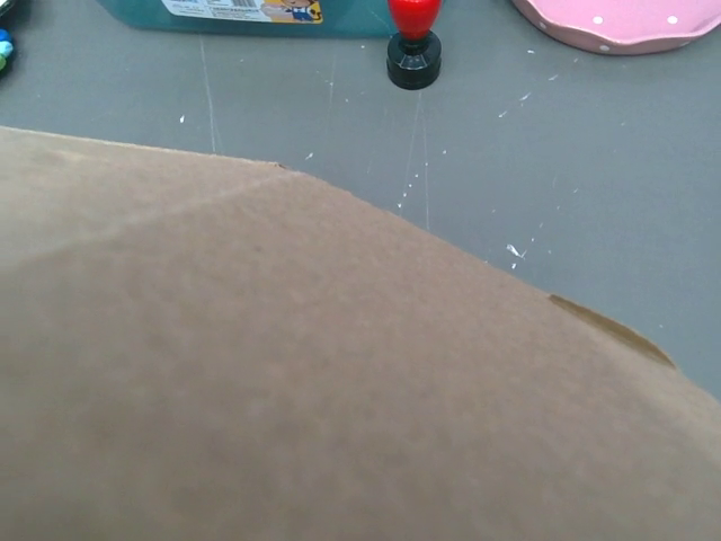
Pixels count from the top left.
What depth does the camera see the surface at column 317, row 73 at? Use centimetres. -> Around 34.9 centimetres.
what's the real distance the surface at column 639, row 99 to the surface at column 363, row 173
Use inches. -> Around 8.0 inches.
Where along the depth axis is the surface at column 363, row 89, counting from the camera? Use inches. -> Around 13.4 inches.
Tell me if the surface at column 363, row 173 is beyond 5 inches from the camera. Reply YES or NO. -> YES.
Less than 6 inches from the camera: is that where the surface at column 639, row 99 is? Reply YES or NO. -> NO.
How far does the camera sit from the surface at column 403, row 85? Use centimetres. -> Around 33.3 centimetres.
